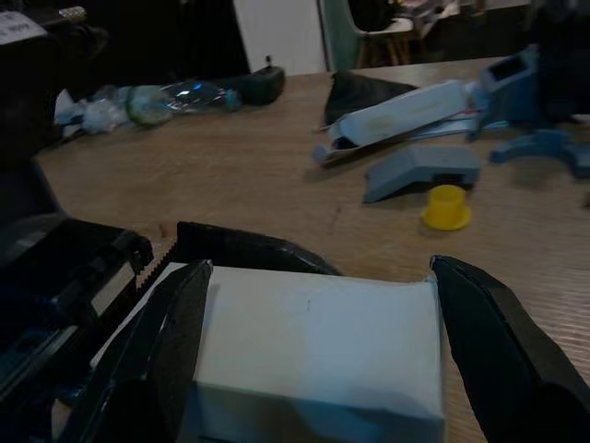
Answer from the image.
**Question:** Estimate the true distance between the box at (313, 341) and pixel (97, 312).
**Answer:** I'd say 0.065 m.

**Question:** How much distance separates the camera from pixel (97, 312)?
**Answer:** Maybe 0.110 m.

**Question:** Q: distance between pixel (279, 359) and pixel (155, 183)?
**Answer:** roughly 0.340 m

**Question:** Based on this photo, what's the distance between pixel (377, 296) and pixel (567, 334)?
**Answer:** Looks like 0.104 m.

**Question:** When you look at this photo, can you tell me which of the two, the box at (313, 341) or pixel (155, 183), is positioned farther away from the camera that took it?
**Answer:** Pixel (155, 183) is deeper.

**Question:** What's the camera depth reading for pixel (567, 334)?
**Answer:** Pixel (567, 334) sits about 0.154 m away.

